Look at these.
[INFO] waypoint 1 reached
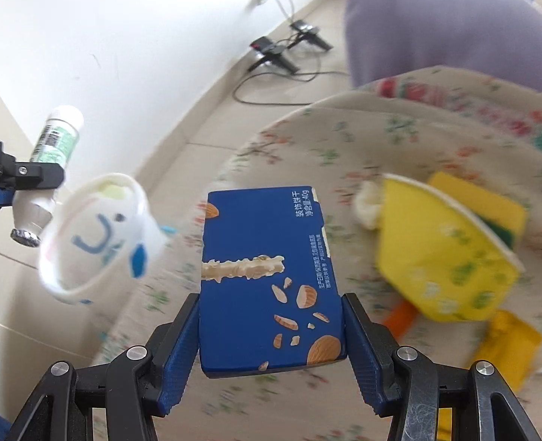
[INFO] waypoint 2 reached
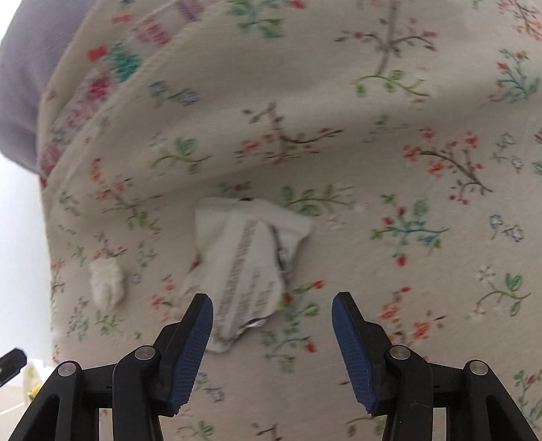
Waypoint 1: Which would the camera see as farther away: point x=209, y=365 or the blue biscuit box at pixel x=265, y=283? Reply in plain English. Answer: Between point x=209, y=365 and the blue biscuit box at pixel x=265, y=283, the object deeper in the scene is the blue biscuit box at pixel x=265, y=283.
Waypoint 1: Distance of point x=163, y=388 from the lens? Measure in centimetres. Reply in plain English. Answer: Seen from the camera, point x=163, y=388 lies at a depth of 5.8 cm.
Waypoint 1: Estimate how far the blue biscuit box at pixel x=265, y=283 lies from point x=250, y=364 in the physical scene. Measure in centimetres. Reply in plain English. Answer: The segment joining point x=250, y=364 and the blue biscuit box at pixel x=265, y=283 has a length of 3.7 cm.
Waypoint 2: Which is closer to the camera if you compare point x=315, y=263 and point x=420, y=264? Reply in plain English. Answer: Looking at point x=315, y=263 and point x=420, y=264, the camera sits closer to point x=420, y=264.
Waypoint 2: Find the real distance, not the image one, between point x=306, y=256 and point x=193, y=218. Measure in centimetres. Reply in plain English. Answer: The 3D distance between point x=306, y=256 and point x=193, y=218 comes to 11.6 cm.
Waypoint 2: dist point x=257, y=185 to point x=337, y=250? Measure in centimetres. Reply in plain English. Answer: A string stretched from point x=257, y=185 to point x=337, y=250 would measure 8.8 cm.
